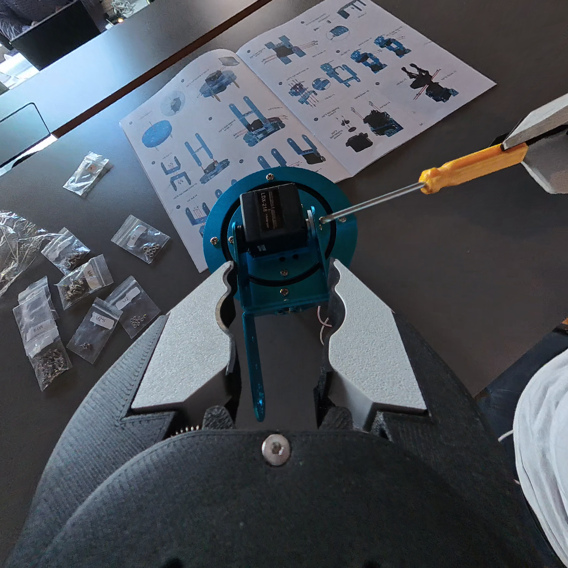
The dark table at <430, 276> is how far from the blue bracket at <278, 289>? 163 mm
Along the viewing direction, how far away is point <443, 307>? 224 mm
Calculate the distance from point <443, 307> to point <471, 334>. 31 mm
The blue bracket at <278, 289> is how far from the camera? 166 mm
For the log: distance between point <529, 385> and point <3, 558>? 589 mm
I'm wondering how far point <27, 241> is from point <319, 47>. 478 mm
Which one's nearer, point <27, 241> or the dark table at <430, 276>? the dark table at <430, 276>
